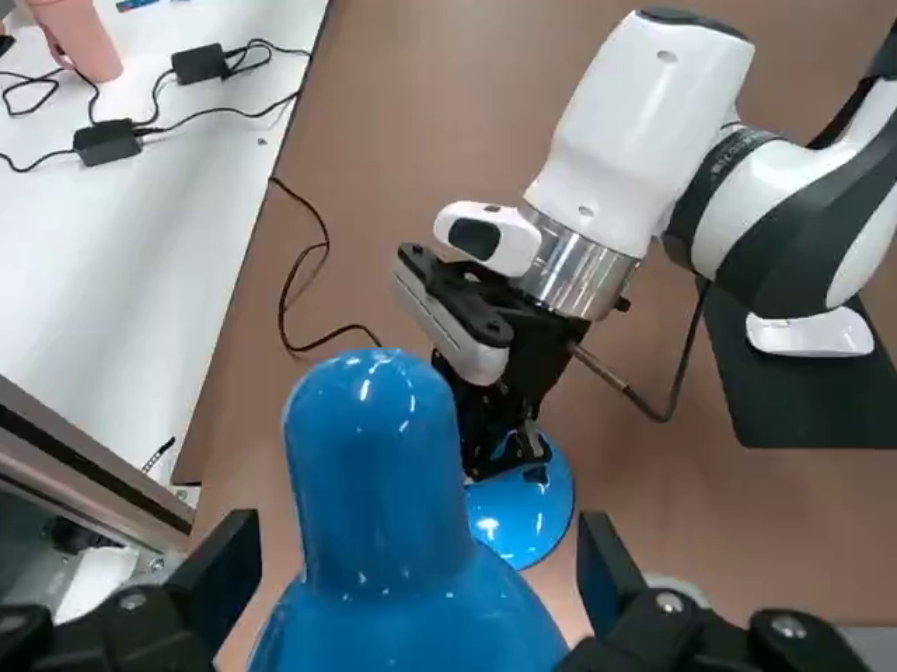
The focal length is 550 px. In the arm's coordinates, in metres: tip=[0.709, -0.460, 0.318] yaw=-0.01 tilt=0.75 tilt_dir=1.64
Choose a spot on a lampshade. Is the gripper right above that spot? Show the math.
Lampshade: pixel (419, 553)
Spot straight below the gripper: (422, 519)
Offset right in the image ~ 0.003 m
Offset up in the image ~ -0.015 m
Image right, in the arm's axes = (cos(yaw), sin(yaw)) = (cos(-0.01), sin(-0.01)) = (1.000, -0.010)
Image up, in the arm's axes = (-sin(yaw), cos(yaw)) = (0.010, 1.000)
Move = offset right * image right + offset up * image up = 0.003 * (1.000, -0.010) + (-0.015) * (0.010, 1.000) = (0.003, -0.015) m
New position = tip + move = (0.709, -0.460) + (0.003, -0.015) = (0.712, -0.475) m
Distance to move = sqrt(0.003**2 + (-0.015)**2) = 0.015 m
Lined up (within 0.02 m)? 0.015 < 0.02, so yes
